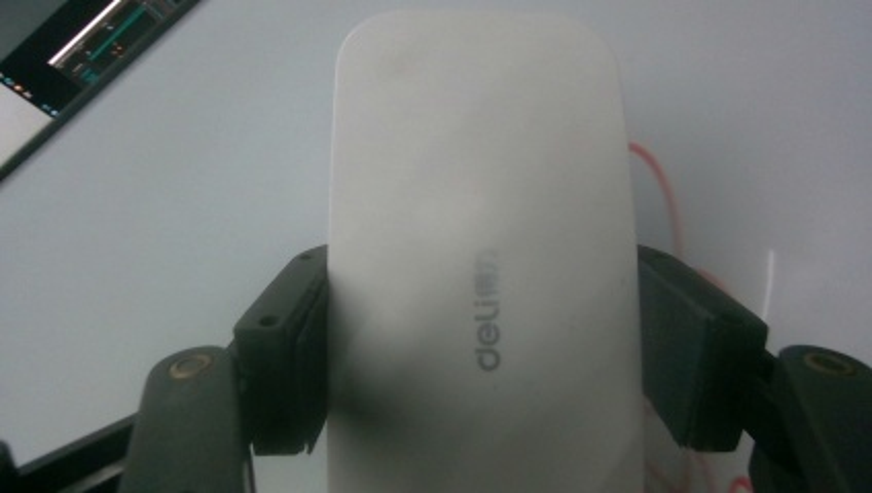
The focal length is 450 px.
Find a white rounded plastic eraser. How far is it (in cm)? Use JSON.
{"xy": [486, 389], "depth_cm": 8.4}
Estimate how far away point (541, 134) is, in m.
0.09
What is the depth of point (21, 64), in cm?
120.3
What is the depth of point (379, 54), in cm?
9.3
